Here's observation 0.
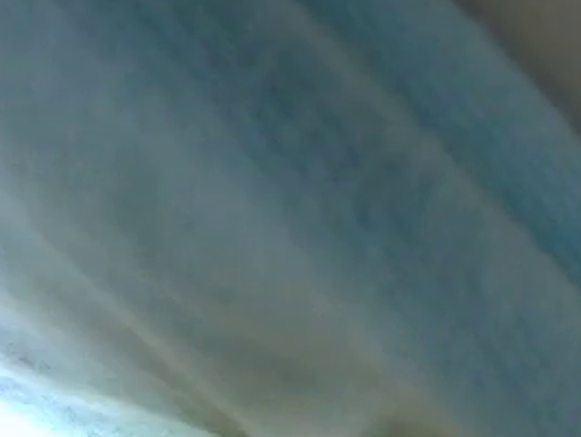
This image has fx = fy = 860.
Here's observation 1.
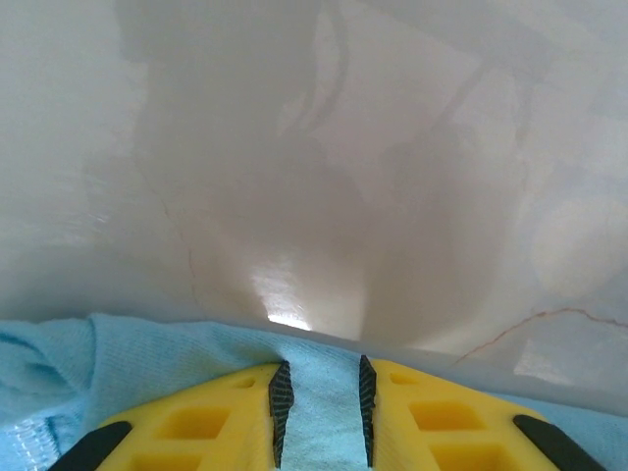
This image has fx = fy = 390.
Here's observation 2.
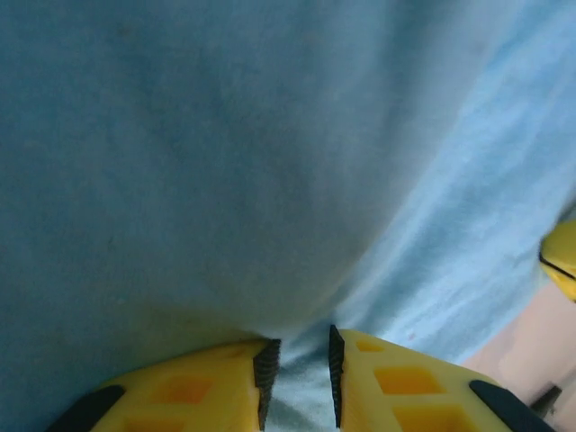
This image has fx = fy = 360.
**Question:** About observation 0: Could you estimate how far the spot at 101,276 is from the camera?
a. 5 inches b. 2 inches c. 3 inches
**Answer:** c

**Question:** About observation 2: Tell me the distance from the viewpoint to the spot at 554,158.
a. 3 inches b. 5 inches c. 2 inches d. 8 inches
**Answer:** b

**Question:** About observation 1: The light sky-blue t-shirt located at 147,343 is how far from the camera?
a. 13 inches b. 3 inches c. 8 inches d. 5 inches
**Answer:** b

